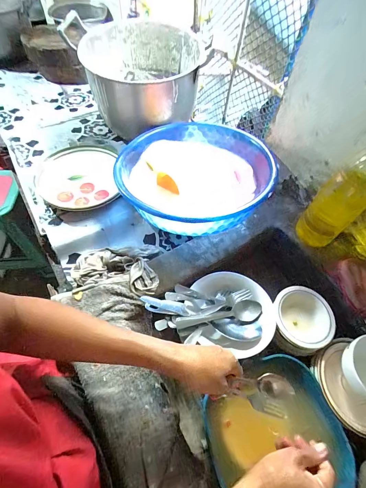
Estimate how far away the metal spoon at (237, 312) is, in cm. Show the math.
Opposite edges: (175, 318), (262, 310)
True span across the view ≈ 16.3 cm
Apparent span = √((262 − 175)² + (318 − 310)²) = 87 px
Focal length ≈ 250 px
Depth = focal length × true span / apparent span = 250 × 16.3 / 87 = 46.8 cm
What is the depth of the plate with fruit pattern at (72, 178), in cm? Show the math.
Opposite edges: (34, 180), (114, 180)
True span across the view ≈ 19.8 cm
Apparent span = 114 − 34 = 80 px
Depth = focal length × true span / apparent span = 250 × 19.8 / 80 = 61.9 cm
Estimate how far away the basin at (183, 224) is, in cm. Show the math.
Opposite edges: (113, 178), (278, 178)
True span across the view ≈ 39.7 cm
Apparent span = 278 − 113 = 165 px
Depth = focal length × true span / apparent span = 250 × 39.7 / 165 = 60.2 cm
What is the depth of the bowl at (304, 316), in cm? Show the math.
Opposite edges: (304, 286), (304, 356)
True span across the view ≈ 13.8 cm
Apparent span = 356 − 286 = 70 px
Depth = focal length × true span / apparent span = 250 × 13.8 / 70 = 49.3 cm
